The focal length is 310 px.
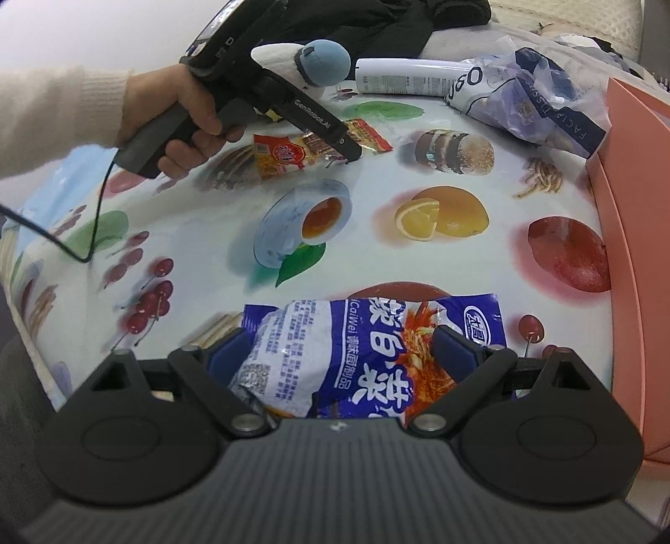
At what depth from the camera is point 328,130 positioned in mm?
246

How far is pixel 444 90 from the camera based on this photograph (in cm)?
38.4

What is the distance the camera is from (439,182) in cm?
26.0

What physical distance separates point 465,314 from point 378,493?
0.411 ft

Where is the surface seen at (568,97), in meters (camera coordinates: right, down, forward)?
(0.245, -0.174, 0.231)

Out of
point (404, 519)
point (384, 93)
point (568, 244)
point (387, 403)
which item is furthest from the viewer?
point (384, 93)

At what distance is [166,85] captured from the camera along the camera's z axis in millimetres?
185

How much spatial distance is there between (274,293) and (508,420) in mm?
160

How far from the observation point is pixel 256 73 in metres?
0.20

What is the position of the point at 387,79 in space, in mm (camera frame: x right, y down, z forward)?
(69, -262, 396)

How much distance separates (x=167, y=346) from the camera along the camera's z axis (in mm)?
166

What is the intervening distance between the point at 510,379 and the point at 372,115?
0.36 m

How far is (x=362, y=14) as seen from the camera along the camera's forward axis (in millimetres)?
460

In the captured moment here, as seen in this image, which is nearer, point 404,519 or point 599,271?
point 404,519

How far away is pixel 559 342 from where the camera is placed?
0.479ft

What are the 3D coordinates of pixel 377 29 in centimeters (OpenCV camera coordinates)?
(7.1, -44.0, 47.2)

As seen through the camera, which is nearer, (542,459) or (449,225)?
(542,459)

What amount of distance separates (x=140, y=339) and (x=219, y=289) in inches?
2.62

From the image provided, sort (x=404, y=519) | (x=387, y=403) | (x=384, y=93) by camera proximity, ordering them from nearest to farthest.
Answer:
(x=404, y=519) → (x=387, y=403) → (x=384, y=93)

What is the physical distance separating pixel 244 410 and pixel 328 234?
17.5 cm

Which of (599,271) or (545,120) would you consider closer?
(599,271)

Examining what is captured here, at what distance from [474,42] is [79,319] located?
69.0 centimetres

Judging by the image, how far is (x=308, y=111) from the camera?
0.746ft
